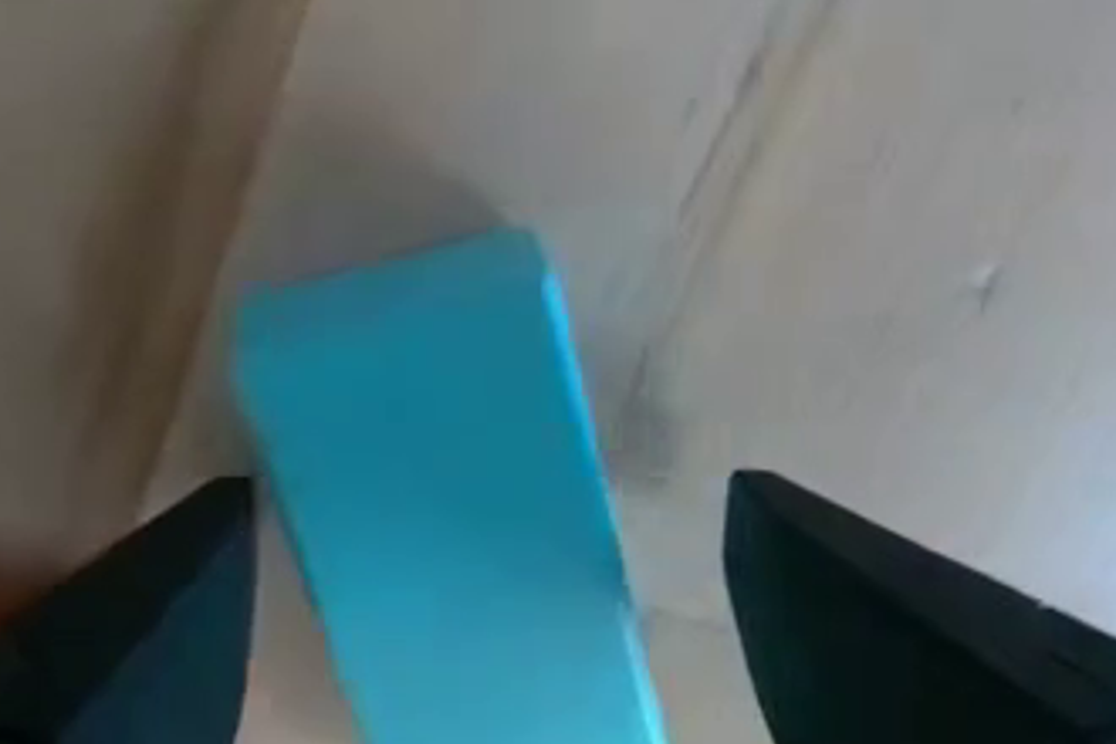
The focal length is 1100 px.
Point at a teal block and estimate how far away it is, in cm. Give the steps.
Location: (414, 400)
Endpoints: (312, 593), (613, 515)
Size in the image = sqrt((613 - 312)^2 + (593 - 515)^2) = 311 px
Actual size ≈ 2.8 cm
Distance = focal length * actual size / size in the image = 1100 * 2.8 / 311 = 9.9 cm
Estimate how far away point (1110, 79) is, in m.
0.102
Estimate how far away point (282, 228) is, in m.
0.101
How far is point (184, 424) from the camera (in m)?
0.107
